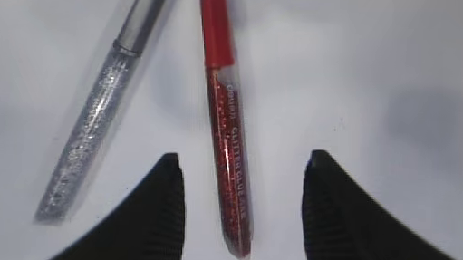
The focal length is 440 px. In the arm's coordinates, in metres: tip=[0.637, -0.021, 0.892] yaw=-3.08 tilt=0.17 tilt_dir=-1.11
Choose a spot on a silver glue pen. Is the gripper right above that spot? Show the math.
Silver glue pen: at (103, 101)
Spot straight below the gripper: (251, 72)
Error right in the picture ≈ -0.068 m
Error up in the picture ≈ -0.012 m
Picture right, in the arm's axes = (cos(yaw), sin(yaw)) = (cos(-3.08), sin(-3.08)) = (-0.998, -0.062)
Picture up, in the arm's axes = (-sin(yaw), cos(yaw)) = (0.062, -0.998)
Move = error right * picture right + error up * picture up = -0.068 * (-0.998, -0.062) + (-0.012) * (0.062, -0.998) = (0.067, 0.016) m
Goal = tip + move = (0.637, -0.021) + (0.067, 0.016) = (0.704, -0.005) m
Distance to move = sqrt(0.067^2 + 0.016^2) = 0.069 m
Lined up (within 0.02 m)? 0.069 >= 0.02, so no
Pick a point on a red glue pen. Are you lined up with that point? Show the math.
Red glue pen: at (226, 133)
Spot straight below the gripper: (251, 72)
Error right in the picture ≈ -0.012 m
Error up in the picture ≈ -0.025 m
Picture right, in the arm's axes = (cos(yaw), sin(yaw)) = (cos(-3.08), sin(-3.08)) = (-0.998, -0.062)
Picture up, in the arm's axes = (-sin(yaw), cos(yaw)) = (0.062, -0.998)
Move = error right * picture right + error up * picture up = -0.012 * (-0.998, -0.062) + (-0.025) * (0.062, -0.998) = (0.010, 0.026) m
Goal = tip + move = (0.637, -0.021) + (0.010, 0.026) = (0.647, 0.005) m
Distance to move = sqrt(0.010^2 + 0.026^2) = 0.028 m
Lined up (within 0.02 m)? 0.028 >= 0.02, so no
